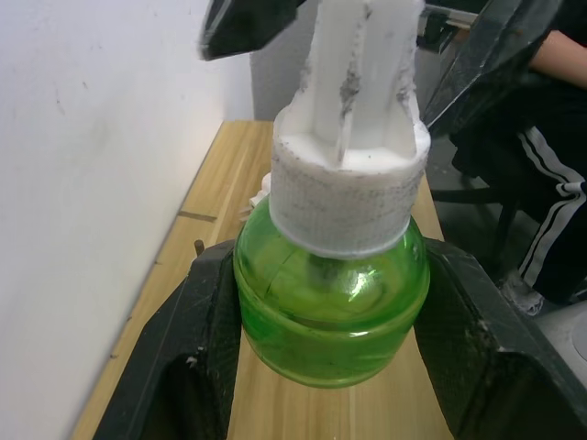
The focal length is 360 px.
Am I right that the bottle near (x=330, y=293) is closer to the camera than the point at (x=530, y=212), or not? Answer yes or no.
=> yes
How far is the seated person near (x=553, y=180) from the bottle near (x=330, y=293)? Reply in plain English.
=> About 98.5 cm.
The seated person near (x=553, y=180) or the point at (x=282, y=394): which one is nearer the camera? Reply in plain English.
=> The point at (x=282, y=394) is closer to the camera.
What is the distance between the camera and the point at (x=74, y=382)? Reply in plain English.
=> Its depth is about 25.4 cm.
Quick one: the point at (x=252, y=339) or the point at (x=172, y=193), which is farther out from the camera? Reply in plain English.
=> The point at (x=172, y=193), by depth.
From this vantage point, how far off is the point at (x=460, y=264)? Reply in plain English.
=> It's roughly 7.3 cm from the lens.
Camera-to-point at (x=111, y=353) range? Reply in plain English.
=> Looks like 29.5 cm.
